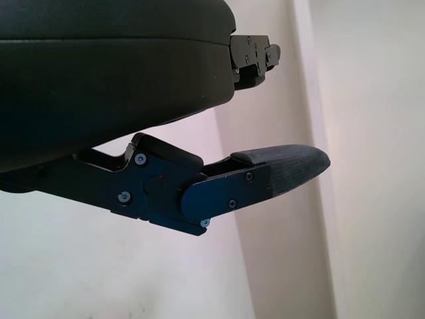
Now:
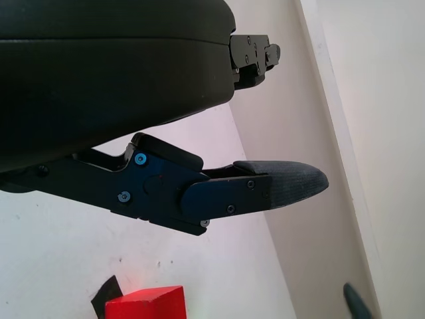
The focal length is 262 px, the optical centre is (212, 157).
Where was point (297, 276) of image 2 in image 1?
[270, 302]
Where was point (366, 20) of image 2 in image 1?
[353, 62]
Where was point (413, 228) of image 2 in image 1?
[382, 261]
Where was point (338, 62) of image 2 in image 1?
[324, 98]
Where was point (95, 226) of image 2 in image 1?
[67, 286]
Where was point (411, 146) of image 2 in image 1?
[386, 184]
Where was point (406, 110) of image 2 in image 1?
[383, 150]
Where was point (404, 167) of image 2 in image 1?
[378, 204]
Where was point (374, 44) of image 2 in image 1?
[359, 85]
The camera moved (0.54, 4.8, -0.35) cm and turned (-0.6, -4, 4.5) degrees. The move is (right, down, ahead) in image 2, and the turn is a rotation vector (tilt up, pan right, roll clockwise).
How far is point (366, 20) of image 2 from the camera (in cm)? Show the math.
Same point in image 1: (353, 62)
Lens distortion: small
With the camera's turn undone = (353, 62) rotated by (0.6, 4, -4.5) degrees = (370, 43)
Disparity in y = 43 - 20 = 23 px
Pixels from centre = 43 - 157 = -114 px
Depth = (focal length * move down - pixels from centre * move ahead) / disparity = (262 * 4.8 - (-114) * (-0.35)) / 23 = (1257.6 - 39.9) / 23 = 1217.7 / 23 = 52.9 cm
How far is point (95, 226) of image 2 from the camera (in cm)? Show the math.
Same point in image 1: (67, 286)
Lens distortion: small
With the camera's turn undone = (67, 286) rotated by (0.6, 4, -4.5) degrees = (101, 288)
Disparity in y = 288 - 226 = 62 px
Pixels from centre = 288 - 157 = 131 px
Depth = (focal length * move down - pixels from centre * move ahead) / disparity = (262 * 4.8 - 131 * (-0.35)) / 62 = (1257.6 - (-45.85)) / 62 = 1303.45 / 62 = 21.0 cm
